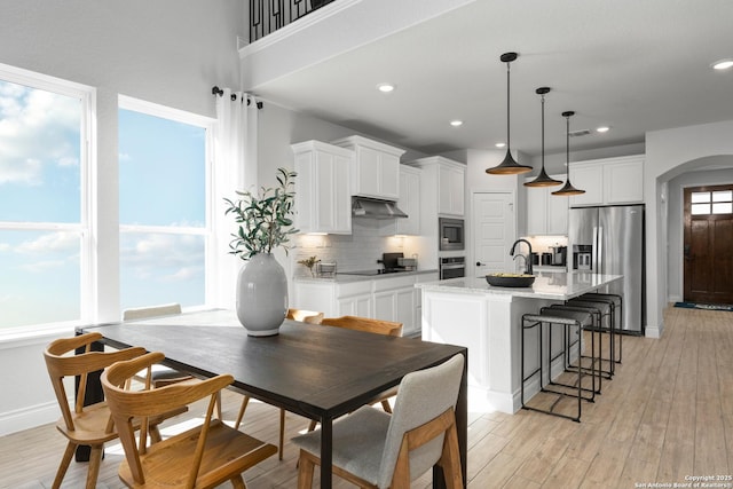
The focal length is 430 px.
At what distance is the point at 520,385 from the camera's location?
340 cm

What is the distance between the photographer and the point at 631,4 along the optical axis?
2.76 metres

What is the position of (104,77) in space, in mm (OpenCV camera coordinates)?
(-2063, -1318, 3400)

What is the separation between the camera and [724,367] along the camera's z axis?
14.3ft

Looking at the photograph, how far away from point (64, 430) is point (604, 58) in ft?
14.4

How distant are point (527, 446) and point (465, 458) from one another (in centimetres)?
93

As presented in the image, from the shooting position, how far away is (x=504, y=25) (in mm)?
3031

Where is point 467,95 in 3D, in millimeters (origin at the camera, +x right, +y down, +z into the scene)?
(1056, -1552, 4496)

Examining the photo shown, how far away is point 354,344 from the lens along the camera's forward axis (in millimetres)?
2109

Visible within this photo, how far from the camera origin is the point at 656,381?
154 inches

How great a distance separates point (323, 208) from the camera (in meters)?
4.87

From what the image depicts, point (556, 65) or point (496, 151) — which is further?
point (496, 151)

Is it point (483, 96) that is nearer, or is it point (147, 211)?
point (147, 211)

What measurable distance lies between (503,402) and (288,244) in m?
2.78

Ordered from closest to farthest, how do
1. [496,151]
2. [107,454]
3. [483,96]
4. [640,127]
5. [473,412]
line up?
[107,454]
[473,412]
[483,96]
[640,127]
[496,151]

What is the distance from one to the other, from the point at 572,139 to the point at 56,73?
621cm

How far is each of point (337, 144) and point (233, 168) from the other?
159 cm

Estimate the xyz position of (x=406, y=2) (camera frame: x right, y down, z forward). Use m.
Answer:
(0.28, -1.71, 3.05)

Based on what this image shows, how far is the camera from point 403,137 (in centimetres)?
629

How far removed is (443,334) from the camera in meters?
3.62

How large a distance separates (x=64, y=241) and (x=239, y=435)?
2.52m

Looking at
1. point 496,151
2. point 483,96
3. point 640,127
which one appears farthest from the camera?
point 496,151

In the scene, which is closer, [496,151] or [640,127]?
[640,127]
